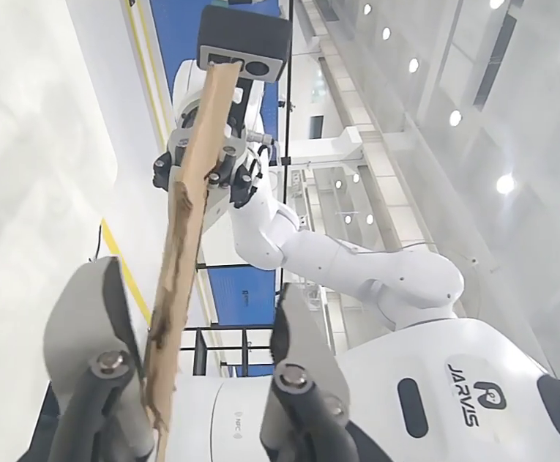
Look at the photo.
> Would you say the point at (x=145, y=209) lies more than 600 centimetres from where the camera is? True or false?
false
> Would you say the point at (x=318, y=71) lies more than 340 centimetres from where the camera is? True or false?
true
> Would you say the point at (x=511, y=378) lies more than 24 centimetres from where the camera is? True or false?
true
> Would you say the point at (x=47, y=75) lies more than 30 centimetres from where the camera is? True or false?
true
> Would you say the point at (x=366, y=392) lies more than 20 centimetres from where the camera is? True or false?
true
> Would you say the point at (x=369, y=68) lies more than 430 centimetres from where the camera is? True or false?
true
